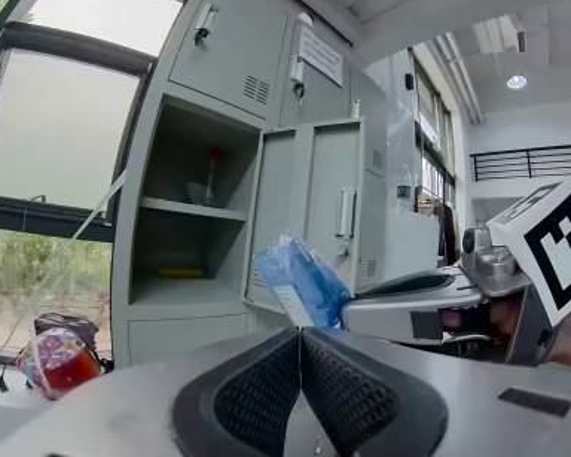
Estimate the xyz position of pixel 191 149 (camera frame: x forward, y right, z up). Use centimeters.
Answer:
(74.2, -33.9, 27.9)

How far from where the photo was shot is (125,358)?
355 millimetres

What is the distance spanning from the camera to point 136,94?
0.89 meters

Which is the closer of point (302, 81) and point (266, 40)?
point (266, 40)

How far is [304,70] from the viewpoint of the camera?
0.60m

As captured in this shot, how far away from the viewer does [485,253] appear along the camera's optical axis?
129 millimetres

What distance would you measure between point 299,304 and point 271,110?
51.5 cm

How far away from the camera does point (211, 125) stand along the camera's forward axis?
520 millimetres

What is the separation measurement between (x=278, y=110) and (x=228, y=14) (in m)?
0.30

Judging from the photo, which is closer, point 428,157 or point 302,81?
point 302,81

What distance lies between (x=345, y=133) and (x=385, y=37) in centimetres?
165.4

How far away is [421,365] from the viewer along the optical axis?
0.06 meters

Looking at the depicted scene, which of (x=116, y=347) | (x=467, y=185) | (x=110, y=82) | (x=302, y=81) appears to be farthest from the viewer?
(x=467, y=185)

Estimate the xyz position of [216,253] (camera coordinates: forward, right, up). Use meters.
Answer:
(0.708, -0.223, -0.083)

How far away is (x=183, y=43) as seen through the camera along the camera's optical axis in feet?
1.26

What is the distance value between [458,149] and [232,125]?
649.7cm

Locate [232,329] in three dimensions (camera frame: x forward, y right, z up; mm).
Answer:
(498, -124, -237)

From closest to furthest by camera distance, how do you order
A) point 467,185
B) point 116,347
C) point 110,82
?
1. point 116,347
2. point 110,82
3. point 467,185

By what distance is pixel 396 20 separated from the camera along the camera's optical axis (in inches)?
46.83

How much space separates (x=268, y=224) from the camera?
19.92 inches

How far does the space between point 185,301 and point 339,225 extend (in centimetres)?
36.1

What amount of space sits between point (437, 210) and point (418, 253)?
1560 mm

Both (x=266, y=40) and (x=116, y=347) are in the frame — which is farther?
(x=266, y=40)
